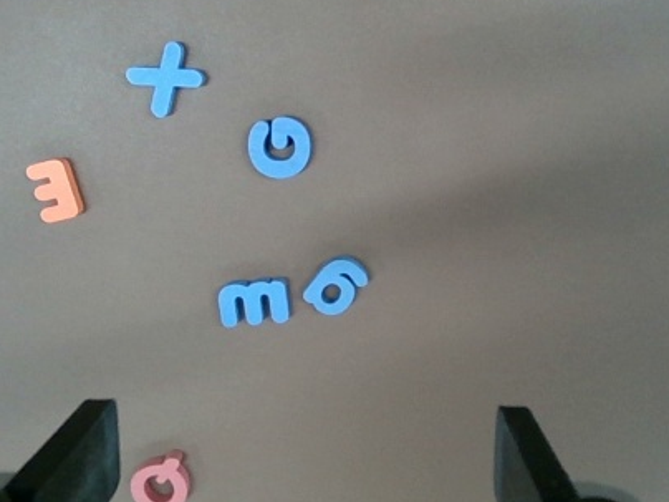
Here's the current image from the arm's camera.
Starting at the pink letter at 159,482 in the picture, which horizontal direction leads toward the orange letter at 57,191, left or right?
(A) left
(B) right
A
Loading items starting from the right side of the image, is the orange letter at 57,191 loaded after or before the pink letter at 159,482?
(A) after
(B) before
A
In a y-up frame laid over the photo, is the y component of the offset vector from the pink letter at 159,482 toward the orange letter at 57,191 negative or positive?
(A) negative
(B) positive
B
